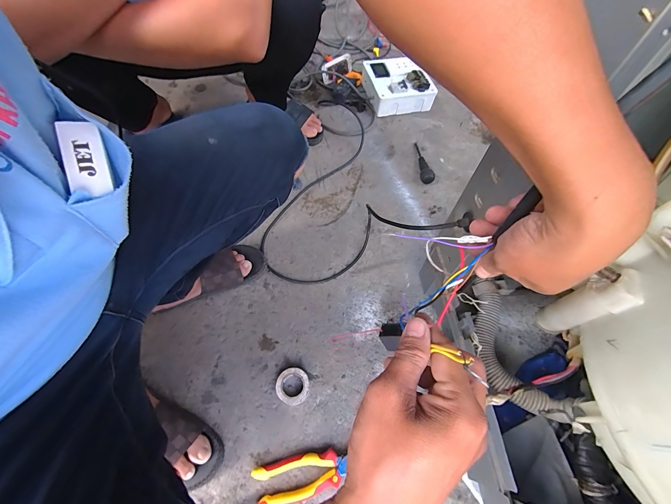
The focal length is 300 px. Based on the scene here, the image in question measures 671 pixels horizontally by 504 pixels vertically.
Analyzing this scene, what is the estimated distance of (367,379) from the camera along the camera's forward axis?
0.561 m

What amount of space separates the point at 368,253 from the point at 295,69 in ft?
1.355

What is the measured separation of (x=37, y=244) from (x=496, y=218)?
34.8cm

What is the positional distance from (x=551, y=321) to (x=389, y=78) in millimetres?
834

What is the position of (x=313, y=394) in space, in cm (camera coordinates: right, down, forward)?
(-4.0, 26.2, 54.6)

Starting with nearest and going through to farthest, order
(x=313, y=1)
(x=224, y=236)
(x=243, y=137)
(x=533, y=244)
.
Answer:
(x=533, y=244)
(x=243, y=137)
(x=224, y=236)
(x=313, y=1)

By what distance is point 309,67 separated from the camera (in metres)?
1.071

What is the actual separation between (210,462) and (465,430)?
46.9 cm

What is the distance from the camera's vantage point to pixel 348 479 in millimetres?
169

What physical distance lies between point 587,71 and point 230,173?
14.06 inches

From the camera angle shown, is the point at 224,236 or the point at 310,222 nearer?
the point at 224,236

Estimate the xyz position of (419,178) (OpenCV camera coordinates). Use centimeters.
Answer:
(22.8, -20.0, 80.3)

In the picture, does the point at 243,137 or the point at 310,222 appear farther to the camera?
the point at 310,222

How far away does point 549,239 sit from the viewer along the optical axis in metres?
0.186

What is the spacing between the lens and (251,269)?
25.17 inches

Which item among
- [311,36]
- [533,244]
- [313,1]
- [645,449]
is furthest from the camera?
[311,36]

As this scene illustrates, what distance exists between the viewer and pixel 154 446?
28.5 centimetres

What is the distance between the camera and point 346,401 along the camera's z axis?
1.779ft

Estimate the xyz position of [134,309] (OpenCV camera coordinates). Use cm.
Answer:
(-24.1, 6.9, 35.6)

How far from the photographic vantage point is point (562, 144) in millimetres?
152

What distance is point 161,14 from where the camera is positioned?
0.367 meters

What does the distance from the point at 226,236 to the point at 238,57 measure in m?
0.251

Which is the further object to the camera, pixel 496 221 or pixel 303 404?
pixel 303 404
